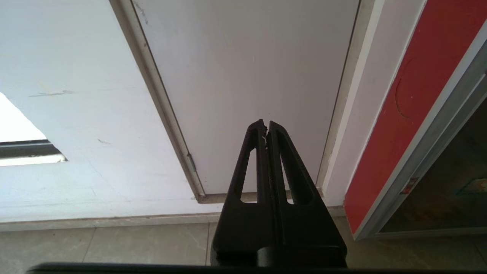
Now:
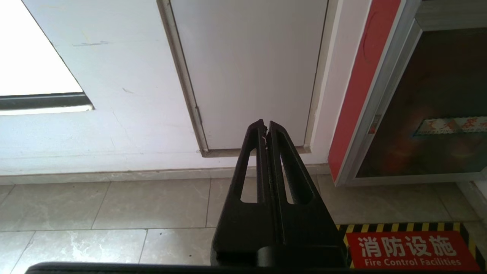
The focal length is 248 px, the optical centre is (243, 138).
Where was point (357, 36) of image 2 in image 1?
[387, 78]
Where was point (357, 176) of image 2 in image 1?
[382, 230]
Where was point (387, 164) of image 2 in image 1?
[419, 220]
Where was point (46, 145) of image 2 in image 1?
[16, 195]
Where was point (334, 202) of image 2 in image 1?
[352, 253]
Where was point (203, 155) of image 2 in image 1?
[199, 201]
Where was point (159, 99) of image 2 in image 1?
[143, 149]
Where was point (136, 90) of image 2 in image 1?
[114, 141]
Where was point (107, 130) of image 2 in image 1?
[85, 180]
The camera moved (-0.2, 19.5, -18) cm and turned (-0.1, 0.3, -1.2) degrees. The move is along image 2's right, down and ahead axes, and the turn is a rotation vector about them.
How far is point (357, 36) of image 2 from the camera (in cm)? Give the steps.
Match in image 1: (387, 78)
Lens distortion: small
Corrected for the turn = (387, 78) rotated by (0.1, -0.3, 1.2) degrees = (387, 81)
Disparity in y = 81 − 36 = 45 px
Pixels from centre = 81 − 138 = -57 px
Depth = (focal length × move down − pixels from centre × move ahead) / disparity = (248 × 19.5 − (-57) × (-18)) / 45 = (4836 − 1026) / 45 = 3810 / 45 = 84.7 cm
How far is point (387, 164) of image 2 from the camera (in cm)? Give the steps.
Match in image 1: (419, 220)
Lens distortion: small
Corrected for the turn = (419, 220) rotated by (0.1, -0.3, 1.2) degrees = (415, 223)
Disparity in y = 223 − 164 = 59 px
Pixels from centre = 223 − 138 = 85 px
Depth = (focal length × move down − pixels from centre × move ahead) / disparity = (248 × 19.5 − 85 × (-18)) / 59 = (4836 − (-1530)) / 59 = 6366 / 59 = 107.9 cm
